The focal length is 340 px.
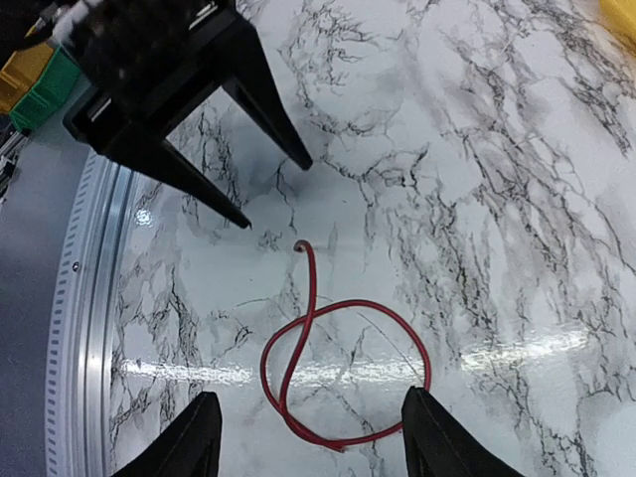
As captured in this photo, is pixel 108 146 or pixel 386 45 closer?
pixel 108 146

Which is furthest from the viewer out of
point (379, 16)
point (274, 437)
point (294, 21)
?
point (294, 21)

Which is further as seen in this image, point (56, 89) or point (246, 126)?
point (56, 89)

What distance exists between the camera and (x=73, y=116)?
0.123 m

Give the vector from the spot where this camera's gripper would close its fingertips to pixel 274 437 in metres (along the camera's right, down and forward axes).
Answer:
(-0.021, 0.060, 0.073)

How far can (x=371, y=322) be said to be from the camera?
0.173 meters

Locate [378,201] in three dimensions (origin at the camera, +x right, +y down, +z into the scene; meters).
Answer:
(0.040, -0.020, 0.197)

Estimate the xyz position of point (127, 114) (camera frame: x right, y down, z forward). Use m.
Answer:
(-0.079, -0.053, 0.129)

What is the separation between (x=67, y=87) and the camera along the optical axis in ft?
1.717

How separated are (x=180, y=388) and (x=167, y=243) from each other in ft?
0.358

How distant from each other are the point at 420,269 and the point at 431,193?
0.149ft

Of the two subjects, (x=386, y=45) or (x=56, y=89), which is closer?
(x=386, y=45)

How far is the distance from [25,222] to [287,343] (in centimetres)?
48.8

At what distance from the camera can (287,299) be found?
0.640 ft

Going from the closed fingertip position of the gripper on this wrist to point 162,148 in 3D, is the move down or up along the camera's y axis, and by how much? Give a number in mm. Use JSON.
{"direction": "up", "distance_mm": 90}

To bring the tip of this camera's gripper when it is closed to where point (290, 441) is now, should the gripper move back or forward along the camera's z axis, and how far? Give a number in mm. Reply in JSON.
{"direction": "forward", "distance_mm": 69}

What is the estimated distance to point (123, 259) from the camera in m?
0.265

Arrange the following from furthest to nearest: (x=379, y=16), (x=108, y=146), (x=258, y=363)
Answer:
(x=379, y=16) → (x=258, y=363) → (x=108, y=146)

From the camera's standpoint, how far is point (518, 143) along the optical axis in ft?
0.575

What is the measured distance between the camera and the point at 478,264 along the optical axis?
16.2 cm

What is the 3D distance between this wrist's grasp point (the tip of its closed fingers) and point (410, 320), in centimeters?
8.8

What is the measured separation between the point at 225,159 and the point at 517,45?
246mm

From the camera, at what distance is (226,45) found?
13.1cm

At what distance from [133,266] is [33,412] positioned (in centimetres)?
23.2

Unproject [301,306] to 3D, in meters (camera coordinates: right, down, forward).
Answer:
(-0.005, 0.040, 0.190)

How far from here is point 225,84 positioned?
7.01 inches
